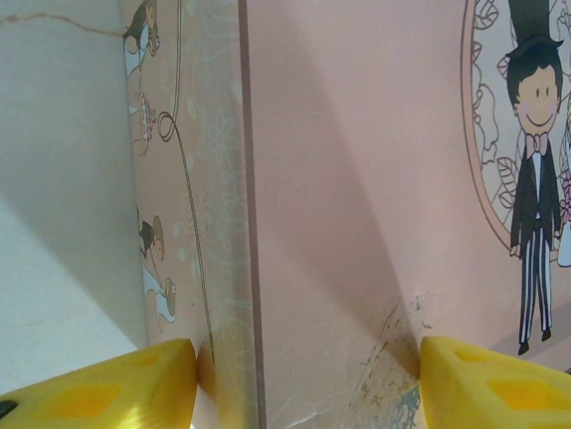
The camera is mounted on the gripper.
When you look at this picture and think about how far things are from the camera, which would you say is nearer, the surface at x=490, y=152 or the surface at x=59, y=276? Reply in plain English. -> Going with the surface at x=490, y=152.
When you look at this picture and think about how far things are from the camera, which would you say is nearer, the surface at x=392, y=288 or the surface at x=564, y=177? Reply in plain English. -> Going with the surface at x=392, y=288.
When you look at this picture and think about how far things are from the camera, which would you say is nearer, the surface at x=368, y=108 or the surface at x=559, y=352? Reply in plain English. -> Going with the surface at x=368, y=108.
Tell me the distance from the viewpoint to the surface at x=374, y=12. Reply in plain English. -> It's roughly 7.5 cm from the lens.
